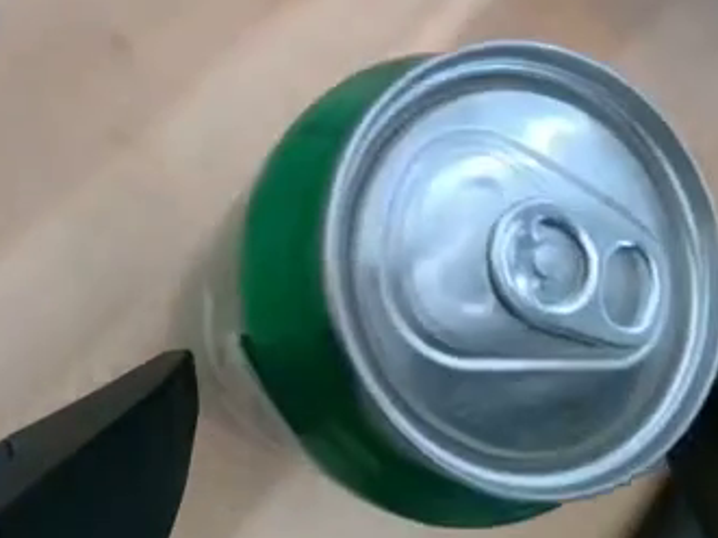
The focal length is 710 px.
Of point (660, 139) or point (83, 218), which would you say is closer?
point (660, 139)

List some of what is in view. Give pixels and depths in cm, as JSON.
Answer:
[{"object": "green soda can", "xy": [473, 291], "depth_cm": 8.4}]

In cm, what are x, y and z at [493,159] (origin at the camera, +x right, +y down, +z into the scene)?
(1.7, -1.4, 8.9)

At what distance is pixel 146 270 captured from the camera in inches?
7.51

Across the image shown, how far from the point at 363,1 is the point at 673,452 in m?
0.173

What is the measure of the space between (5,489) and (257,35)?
0.564ft

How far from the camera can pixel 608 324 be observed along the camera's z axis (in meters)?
0.086

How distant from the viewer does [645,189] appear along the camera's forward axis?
0.312ft

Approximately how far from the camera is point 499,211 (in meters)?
0.086

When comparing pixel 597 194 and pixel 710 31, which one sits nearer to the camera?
pixel 597 194

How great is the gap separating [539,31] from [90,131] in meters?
0.154

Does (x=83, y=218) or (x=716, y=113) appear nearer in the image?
(x=83, y=218)

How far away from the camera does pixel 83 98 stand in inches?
7.56

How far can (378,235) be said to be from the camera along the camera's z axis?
8.3 centimetres

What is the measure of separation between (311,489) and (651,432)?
0.127 m

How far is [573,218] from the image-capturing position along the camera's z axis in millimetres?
89

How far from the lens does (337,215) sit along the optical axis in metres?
0.081

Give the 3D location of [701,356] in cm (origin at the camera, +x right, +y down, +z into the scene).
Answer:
(4.3, 1.1, 9.0)
